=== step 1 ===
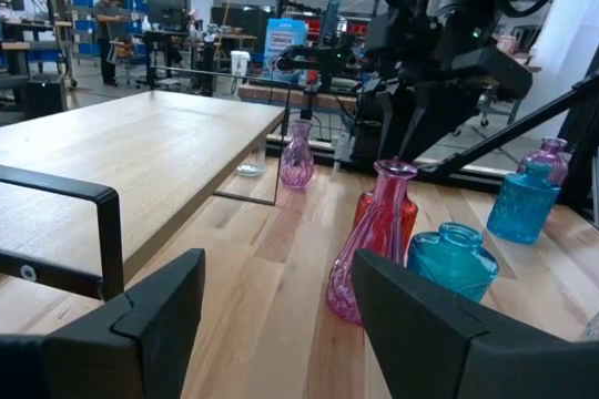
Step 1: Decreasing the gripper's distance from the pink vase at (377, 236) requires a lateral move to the right.
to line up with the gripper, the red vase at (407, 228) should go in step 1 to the left.
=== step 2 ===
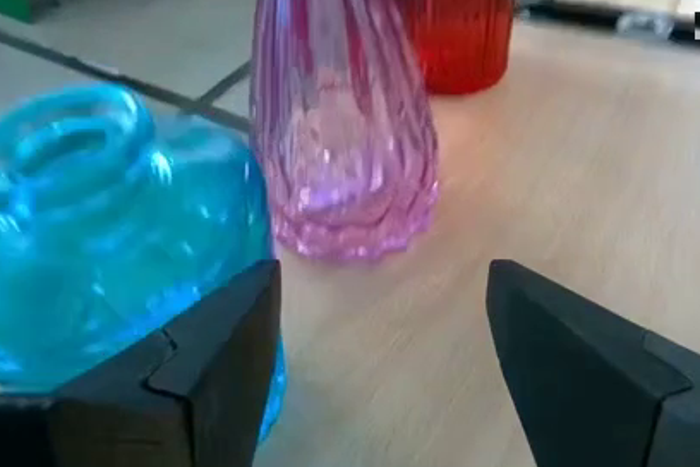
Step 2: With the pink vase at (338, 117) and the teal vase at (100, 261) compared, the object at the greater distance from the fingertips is the pink vase.
